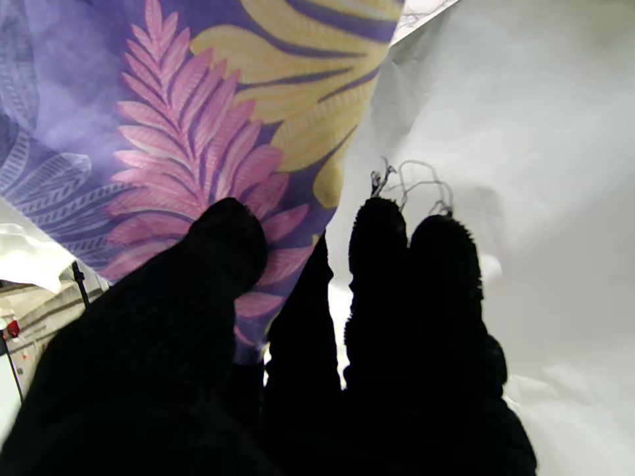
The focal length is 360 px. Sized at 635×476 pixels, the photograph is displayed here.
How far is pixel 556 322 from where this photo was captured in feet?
1.787

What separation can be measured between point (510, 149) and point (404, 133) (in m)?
0.179

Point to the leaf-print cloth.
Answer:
[190,133]

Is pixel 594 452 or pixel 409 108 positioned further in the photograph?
pixel 409 108

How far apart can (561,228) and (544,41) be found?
27.8 cm

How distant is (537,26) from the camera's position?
0.547 m

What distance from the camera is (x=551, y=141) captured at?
56.6 centimetres

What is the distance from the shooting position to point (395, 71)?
2.202 feet

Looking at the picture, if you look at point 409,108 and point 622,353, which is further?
point 409,108

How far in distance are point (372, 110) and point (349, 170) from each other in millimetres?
122

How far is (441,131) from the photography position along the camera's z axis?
647mm

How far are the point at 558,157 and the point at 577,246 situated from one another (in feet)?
0.454

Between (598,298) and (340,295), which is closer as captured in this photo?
(598,298)

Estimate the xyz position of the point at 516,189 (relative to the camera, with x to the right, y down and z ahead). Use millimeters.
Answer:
(327, -79, 604)

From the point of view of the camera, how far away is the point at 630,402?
0.465 meters

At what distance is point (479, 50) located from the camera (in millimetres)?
591

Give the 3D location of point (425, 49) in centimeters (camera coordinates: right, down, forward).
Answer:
(18.4, -32.1, 63.2)

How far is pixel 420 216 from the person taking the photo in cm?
68.1
